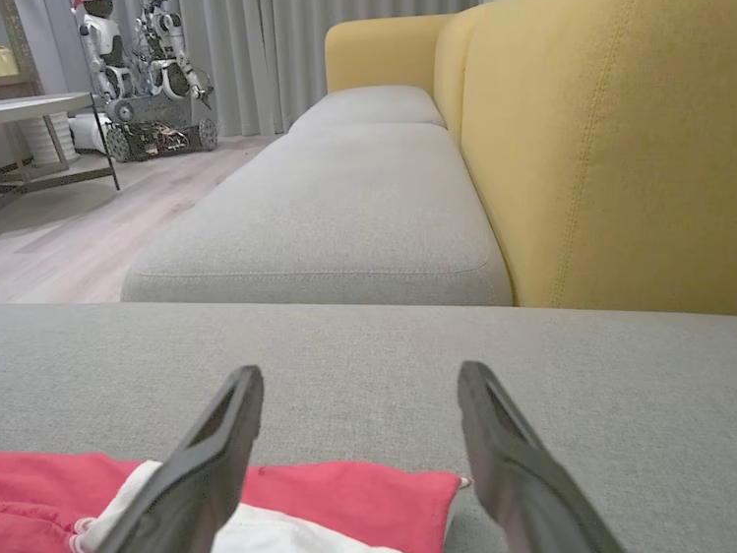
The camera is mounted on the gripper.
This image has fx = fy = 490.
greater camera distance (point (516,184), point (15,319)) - point (516,184)
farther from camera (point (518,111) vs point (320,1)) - point (320,1)
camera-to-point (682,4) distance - 0.464 m
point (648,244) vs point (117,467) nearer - point (117,467)
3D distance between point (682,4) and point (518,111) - 0.285 m
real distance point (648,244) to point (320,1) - 3.510 m
